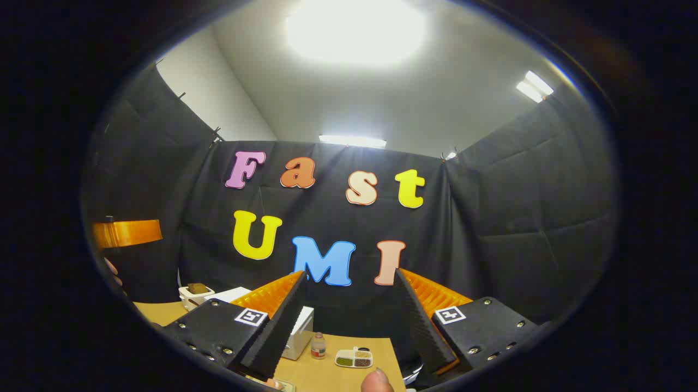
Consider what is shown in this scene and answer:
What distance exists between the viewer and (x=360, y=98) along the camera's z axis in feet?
6.28

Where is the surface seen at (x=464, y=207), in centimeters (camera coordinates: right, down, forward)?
(62.2, 4.9, 79.8)

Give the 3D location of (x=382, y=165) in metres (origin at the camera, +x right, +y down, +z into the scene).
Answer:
(0.208, -0.249, 1.089)

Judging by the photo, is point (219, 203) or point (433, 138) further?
point (433, 138)

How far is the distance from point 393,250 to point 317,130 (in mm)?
2577

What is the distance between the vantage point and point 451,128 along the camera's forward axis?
2114 millimetres

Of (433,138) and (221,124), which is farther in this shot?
(433,138)

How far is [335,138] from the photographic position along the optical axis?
2.75 metres

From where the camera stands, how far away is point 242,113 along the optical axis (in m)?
1.85

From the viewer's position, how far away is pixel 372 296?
754 mm

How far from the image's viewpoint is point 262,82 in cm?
156.3

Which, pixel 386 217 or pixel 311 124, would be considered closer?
pixel 386 217

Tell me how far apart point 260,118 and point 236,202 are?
2.18 meters

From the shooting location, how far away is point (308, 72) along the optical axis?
149.4 cm

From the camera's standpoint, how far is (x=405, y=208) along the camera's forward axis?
96.0 cm

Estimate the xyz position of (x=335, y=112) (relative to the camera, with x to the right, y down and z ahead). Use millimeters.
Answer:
(-214, -1446, 2254)

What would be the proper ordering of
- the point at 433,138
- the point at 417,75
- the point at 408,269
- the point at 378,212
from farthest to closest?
1. the point at 433,138
2. the point at 417,75
3. the point at 378,212
4. the point at 408,269

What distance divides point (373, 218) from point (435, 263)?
0.45m

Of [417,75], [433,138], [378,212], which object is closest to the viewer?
[378,212]

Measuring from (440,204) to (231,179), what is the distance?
1.34m

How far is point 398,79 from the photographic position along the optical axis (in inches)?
58.95

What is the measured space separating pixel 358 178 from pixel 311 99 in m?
1.81

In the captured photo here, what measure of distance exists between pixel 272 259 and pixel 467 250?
39.24 inches
